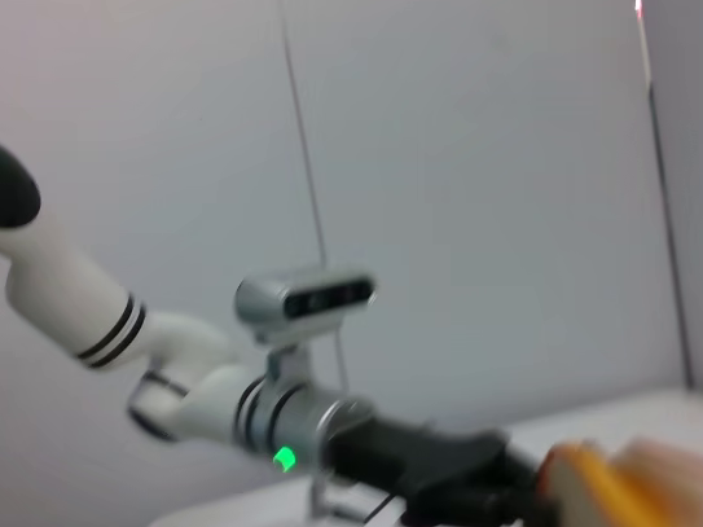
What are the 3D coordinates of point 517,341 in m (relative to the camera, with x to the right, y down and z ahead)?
(0.199, 0.093, 0.935)

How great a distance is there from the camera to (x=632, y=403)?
0.915m

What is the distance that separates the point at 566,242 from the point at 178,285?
0.456m

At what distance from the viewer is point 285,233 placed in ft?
2.897

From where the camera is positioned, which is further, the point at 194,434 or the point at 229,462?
the point at 229,462

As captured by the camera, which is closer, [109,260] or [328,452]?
[328,452]

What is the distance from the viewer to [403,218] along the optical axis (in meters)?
0.904

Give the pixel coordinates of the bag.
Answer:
(659, 499)

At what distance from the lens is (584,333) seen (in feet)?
3.104

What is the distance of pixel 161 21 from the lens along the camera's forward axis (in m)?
0.842

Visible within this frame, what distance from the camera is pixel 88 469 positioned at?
851mm

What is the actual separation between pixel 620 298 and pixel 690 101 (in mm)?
242

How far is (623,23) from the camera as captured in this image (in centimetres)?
92.8

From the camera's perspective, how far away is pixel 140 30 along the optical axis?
0.839 meters

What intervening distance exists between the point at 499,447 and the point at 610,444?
0.397 m

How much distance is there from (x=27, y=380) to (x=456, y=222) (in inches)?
19.53

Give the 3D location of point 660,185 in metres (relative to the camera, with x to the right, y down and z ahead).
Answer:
(0.374, -0.094, 0.942)
